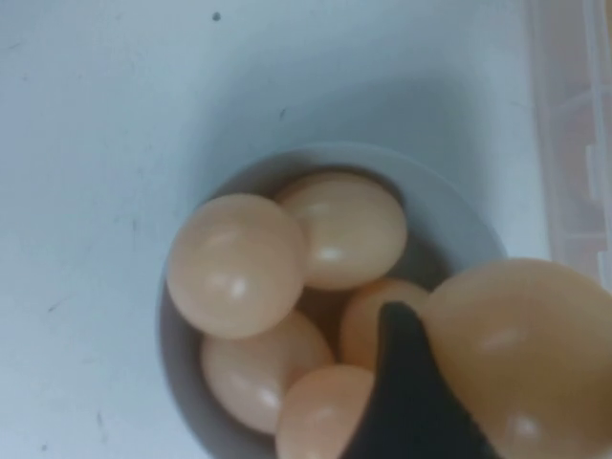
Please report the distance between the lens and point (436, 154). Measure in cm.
The camera is 24.3 centimeters from point (436, 154).
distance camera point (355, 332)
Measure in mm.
Point (355, 332) sits about 194 millimeters away.
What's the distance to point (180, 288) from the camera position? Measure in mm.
Looks like 168 millimeters.
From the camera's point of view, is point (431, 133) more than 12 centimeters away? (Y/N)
Y
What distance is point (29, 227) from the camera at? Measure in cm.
About 23.7 centimeters from the camera.
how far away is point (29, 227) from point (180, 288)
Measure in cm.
It's about 10.3 centimeters.
